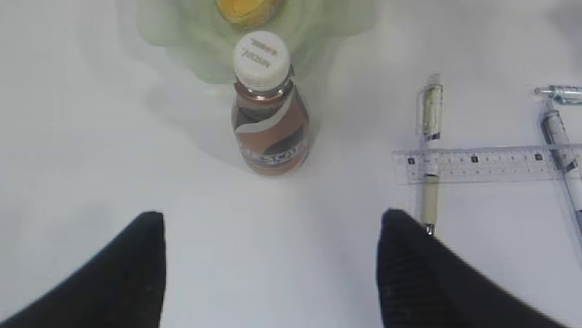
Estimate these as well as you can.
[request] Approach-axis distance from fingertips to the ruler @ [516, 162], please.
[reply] 26.5 centimetres.
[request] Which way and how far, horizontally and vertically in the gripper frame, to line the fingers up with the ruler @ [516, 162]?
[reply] 20.3 centimetres right, 10.8 centimetres down.
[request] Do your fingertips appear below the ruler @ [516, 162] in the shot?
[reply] Yes.
